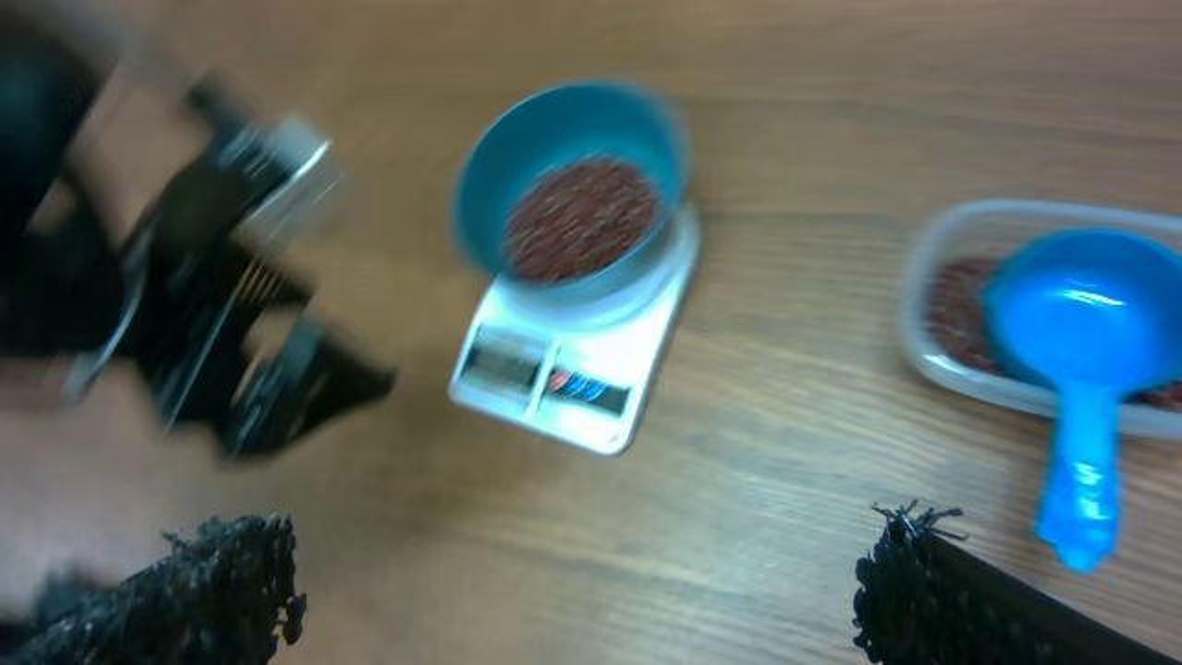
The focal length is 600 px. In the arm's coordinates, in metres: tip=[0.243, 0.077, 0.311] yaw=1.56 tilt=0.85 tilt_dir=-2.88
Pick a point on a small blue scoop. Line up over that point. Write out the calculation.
Small blue scoop: pixel (1085, 292)
Going straight down, the gripper lands at: (734, 566)
Gap right in the image ≈ 0.205 m
Gap up in the image ≈ 0.139 m
Image right, in the arm's axes = (cos(yaw), sin(yaw)) = (cos(1.56), sin(1.56)) = (0.011, 1.000)
Image up, in the arm's axes = (-sin(yaw), cos(yaw)) = (-1.000, 0.011)
Move = gap right * image right + gap up * image up = 0.205 * (0.011, 1.000) + 0.139 * (-1.000, 0.011) = (-0.137, 0.207) m
New position = tip + move = (0.243, 0.077) + (-0.137, 0.207) = (0.106, 0.284) m
Distance to move = sqrt((-0.137)^2 + 0.207^2) = 0.248 m
Lined up to begin with (within 0.02 m)? 0.248 >= 0.02, so no
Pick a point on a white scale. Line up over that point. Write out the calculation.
White scale: pixel (556, 368)
Going straight down, the gripper lands at: (734, 566)
Gap right in the image ≈ -0.119 m
Gap up in the image ≈ 0.139 m
Image right, in the arm's axes = (cos(yaw), sin(yaw)) = (cos(1.56), sin(1.56)) = (0.011, 1.000)
Image up, in the arm's axes = (-sin(yaw), cos(yaw)) = (-1.000, 0.011)
Move = gap right * image right + gap up * image up = -0.119 * (0.011, 1.000) + 0.139 * (-1.000, 0.011) = (-0.140, -0.117) m
New position = tip + move = (0.243, 0.077) + (-0.140, -0.117) = (0.103, -0.040) m
Distance to move = sqrt((-0.140)^2 + (-0.117)^2) = 0.182 m
Lined up to begin with (within 0.02 m)? 0.182 >= 0.02, so no
